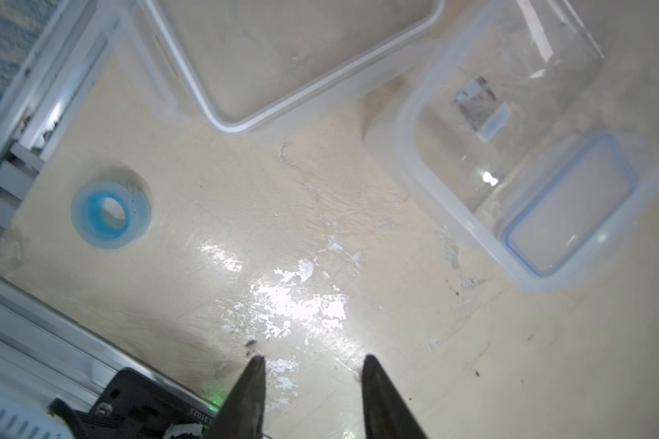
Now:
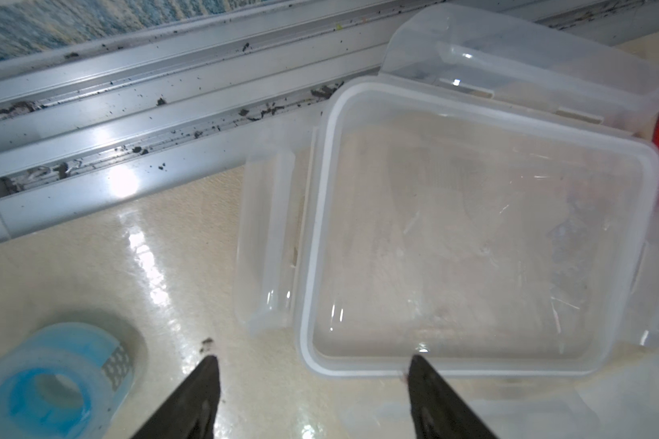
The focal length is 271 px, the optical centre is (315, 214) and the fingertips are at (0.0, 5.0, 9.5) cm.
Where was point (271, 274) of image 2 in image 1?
[165, 91]
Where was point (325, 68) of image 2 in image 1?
out of view
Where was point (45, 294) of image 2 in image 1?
[80, 175]
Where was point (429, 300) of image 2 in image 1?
[282, 49]
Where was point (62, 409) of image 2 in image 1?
[118, 223]
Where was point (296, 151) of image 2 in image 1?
[130, 9]
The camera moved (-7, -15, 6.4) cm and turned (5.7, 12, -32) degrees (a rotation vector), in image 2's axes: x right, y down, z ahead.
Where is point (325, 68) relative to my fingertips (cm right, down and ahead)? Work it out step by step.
In image 1: out of view, so can't triangulate
Estimated depth ≈ 15.2 cm
Right of the camera ≈ 0.6 cm
Down from the camera ≈ -7.7 cm
From the fingertips = (right, down, depth) - fingertips = (0.6, -7.7, 15.2) - (0.0, 5.0, 9.5) = (0.6, -12.7, 5.7) cm
Would the fingertips close on that exact spot? no
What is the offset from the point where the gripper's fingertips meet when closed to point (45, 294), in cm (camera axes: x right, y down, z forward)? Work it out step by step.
In image 1: (80, 175)
Lens distortion: small
With the camera's turn undone = (80, 175) rotated by (-5.7, -12, 32) degrees = (38, 39)
Parallax in y = 39 - 294 = -255 px
Pixels from centre = 39 - 214 = -175 px
Depth = (focal length * move down - pixels from centre * move ahead) / parallax = (271 * (-15) - (-175) * 6.4) / (-255) = (-4065 - (-1120)) / (-255) = -2945 / (-255) = 11.5 cm
Right of the camera ≈ -11.5 cm
Down from the camera ≈ 3.2 cm
From the fingertips = (right, down, depth) - fingertips = (-11.5, 3.2, 11.5) - (0.0, 5.0, 9.5) = (-11.5, -1.8, 2.0) cm
Would the fingertips close on that exact spot? no
